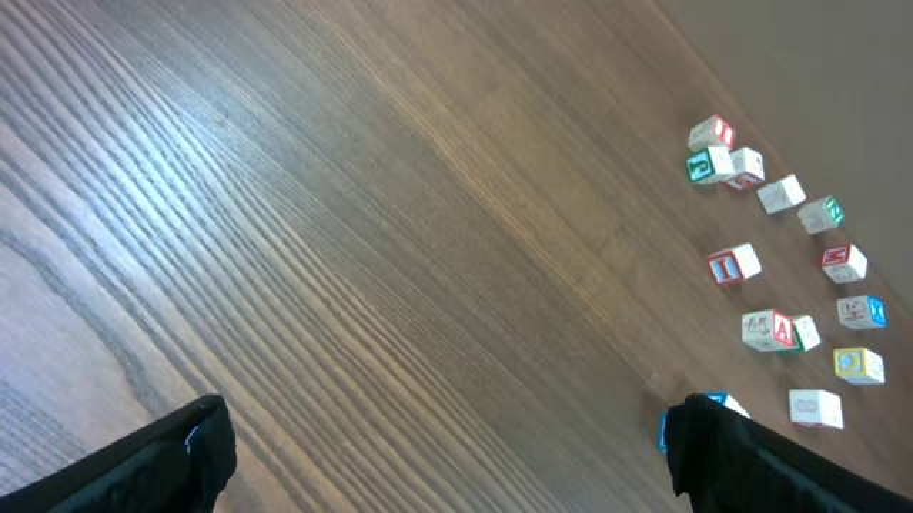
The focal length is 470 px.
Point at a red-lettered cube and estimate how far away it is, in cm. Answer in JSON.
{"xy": [711, 134], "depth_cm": 46.6}
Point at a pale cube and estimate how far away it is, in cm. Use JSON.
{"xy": [816, 412], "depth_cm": 42.2}
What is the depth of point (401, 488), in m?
0.277
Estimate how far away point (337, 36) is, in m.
0.342
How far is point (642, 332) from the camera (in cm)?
38.9
